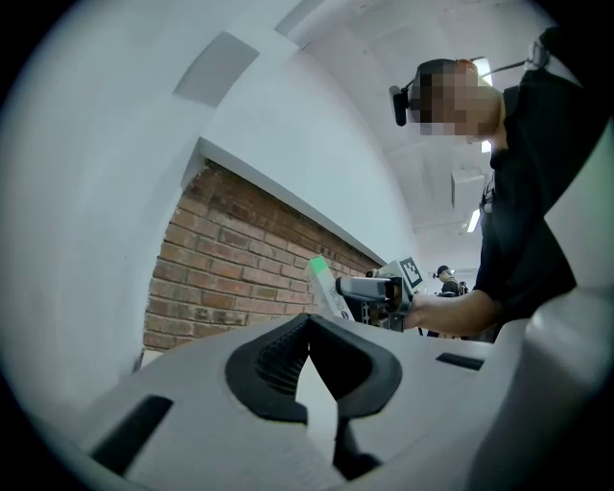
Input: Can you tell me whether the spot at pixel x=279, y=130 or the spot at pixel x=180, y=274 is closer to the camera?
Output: The spot at pixel x=180, y=274
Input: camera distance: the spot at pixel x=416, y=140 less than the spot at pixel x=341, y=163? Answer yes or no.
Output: No
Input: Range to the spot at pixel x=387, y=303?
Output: 8.3 in
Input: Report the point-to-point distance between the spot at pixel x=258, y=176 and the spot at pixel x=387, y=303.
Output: 21.4 in
